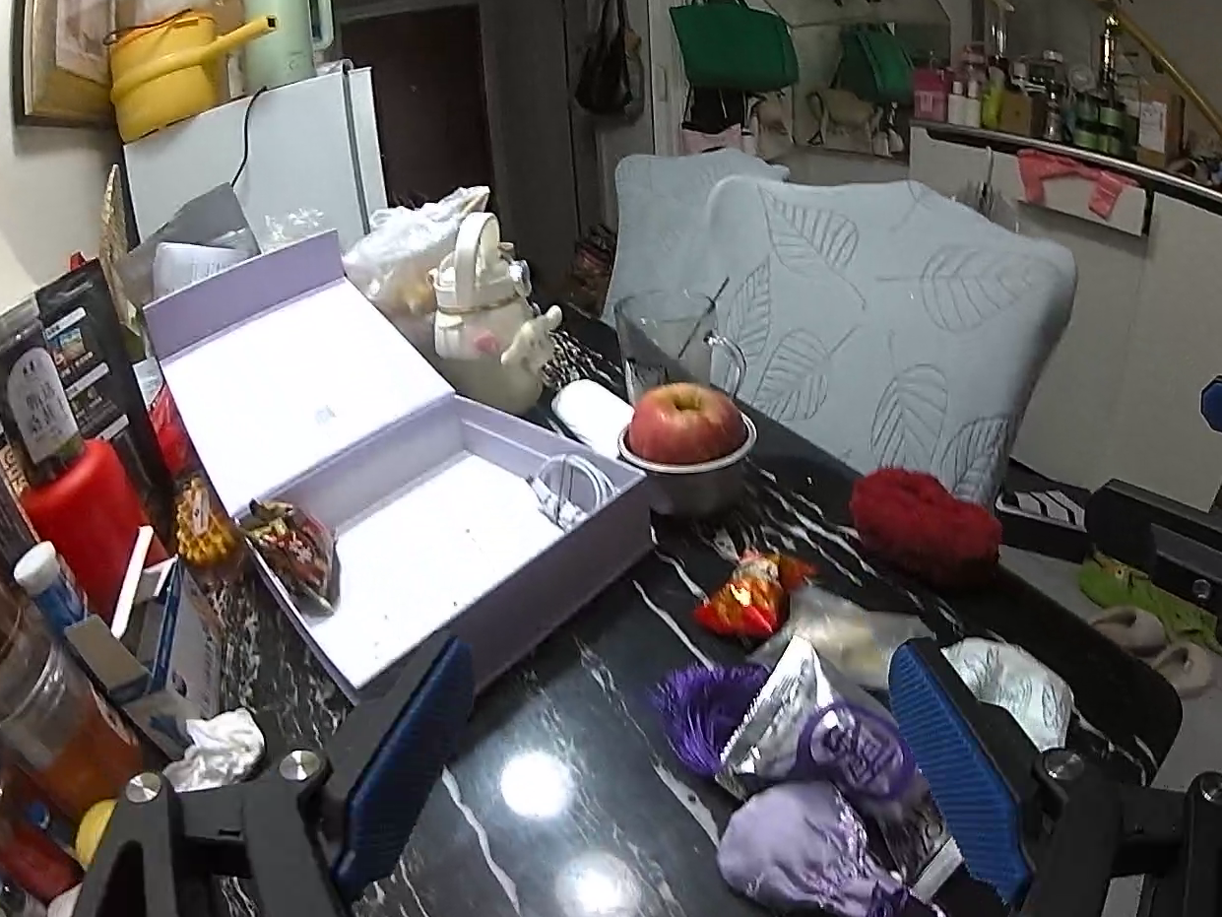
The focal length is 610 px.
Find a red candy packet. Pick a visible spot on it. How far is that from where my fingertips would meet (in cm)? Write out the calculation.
Where the fingertips would meet: at (674, 631), depth ≈ 13.1 cm
Red candy packet: at (752, 601), depth ≈ 32.4 cm
Ahead = object depth - fingertip depth = 32.4 - 13.1 = 19.3 cm
Right of the fingertips ≈ 4.2 cm
Down from the fingertips ≈ 3.5 cm
Total distance = √(ahead² + right² + down²) = √(19.3² + 4.2² + 3.5²) = 20.1 cm
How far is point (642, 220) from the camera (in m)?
1.049
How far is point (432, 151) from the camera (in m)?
3.215
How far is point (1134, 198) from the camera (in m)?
0.976
